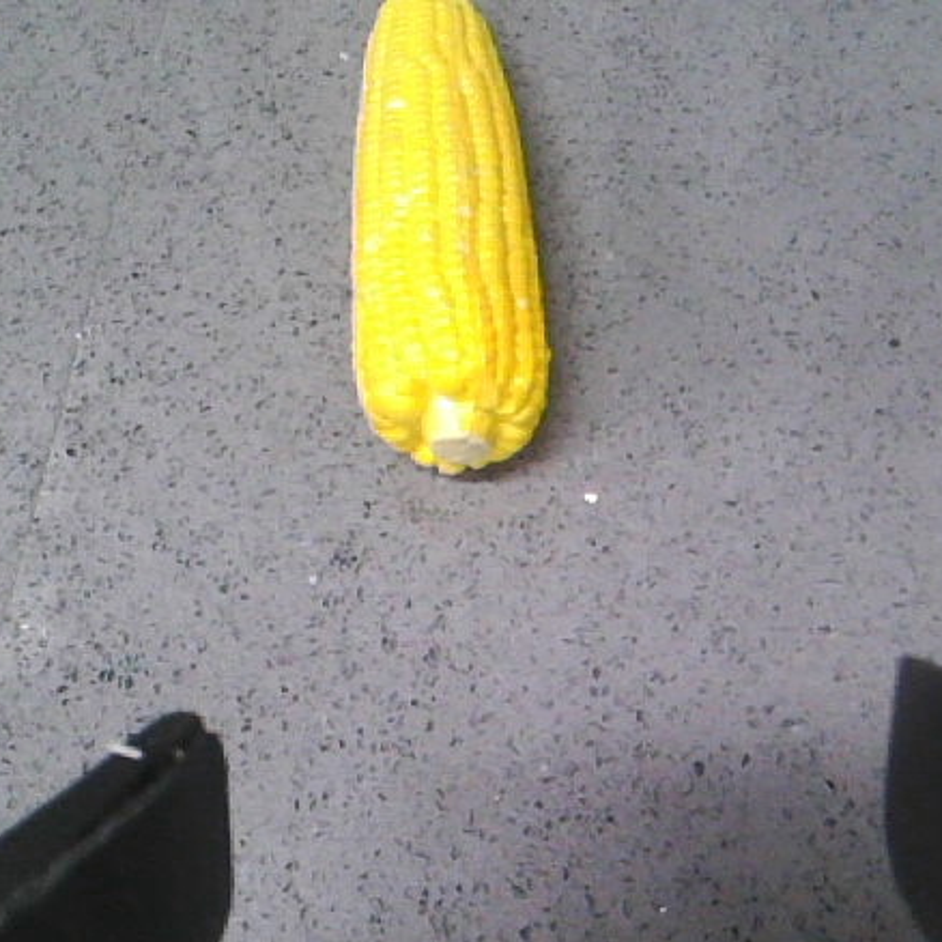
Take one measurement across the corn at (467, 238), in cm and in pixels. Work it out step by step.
Physical size ≈ 5.0 cm
Edge pixels: (351, 238), (538, 238)
Size in pixels = 538 - 351 = 187 px
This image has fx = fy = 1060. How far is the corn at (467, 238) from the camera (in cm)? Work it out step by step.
Depth = focal length * physical size / size in pixels = 1060 * 5.0 / 187 = 28.3 cm
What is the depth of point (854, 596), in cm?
27.6
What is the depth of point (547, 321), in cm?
31.4
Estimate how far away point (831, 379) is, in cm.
30.6
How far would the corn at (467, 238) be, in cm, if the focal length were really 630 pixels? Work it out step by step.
Depth = focal length * physical size / size in pixels = 630 * 5.0 / 187 = 16.8 cm
